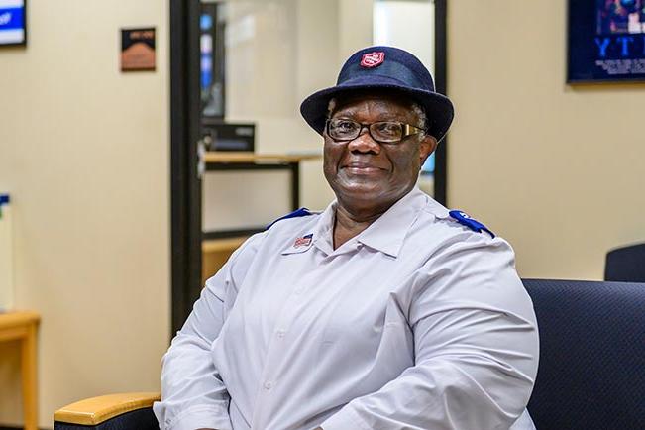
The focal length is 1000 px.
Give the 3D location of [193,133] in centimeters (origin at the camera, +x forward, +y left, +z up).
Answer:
(375, 48, 31)

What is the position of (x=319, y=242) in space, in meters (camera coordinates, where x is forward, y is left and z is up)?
(1.96, 0.01, -0.05)

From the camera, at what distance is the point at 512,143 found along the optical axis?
10.6ft

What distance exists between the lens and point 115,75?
12.6 ft

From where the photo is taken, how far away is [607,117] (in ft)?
10.2

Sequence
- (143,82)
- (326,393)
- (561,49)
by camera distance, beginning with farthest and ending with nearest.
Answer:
(143,82), (561,49), (326,393)

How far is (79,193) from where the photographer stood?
392cm

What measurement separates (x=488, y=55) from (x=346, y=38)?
3.86 m

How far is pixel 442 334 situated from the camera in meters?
1.69

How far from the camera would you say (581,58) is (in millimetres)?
3137

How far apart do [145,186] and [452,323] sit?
2.32 metres

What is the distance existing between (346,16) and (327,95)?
5224 mm

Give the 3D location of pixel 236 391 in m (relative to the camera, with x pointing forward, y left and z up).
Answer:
(1.92, 0.16, -0.34)

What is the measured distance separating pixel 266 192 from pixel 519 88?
2912 millimetres

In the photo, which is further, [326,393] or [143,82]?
[143,82]

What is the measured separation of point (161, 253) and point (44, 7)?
1.08 m

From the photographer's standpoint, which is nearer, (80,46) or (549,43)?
(549,43)

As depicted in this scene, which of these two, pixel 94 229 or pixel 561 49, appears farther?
pixel 94 229

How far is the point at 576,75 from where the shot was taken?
124 inches

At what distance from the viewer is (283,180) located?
20.1ft

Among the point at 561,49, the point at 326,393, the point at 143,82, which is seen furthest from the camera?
the point at 143,82

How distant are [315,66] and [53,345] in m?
3.58

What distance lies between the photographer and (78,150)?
12.8ft
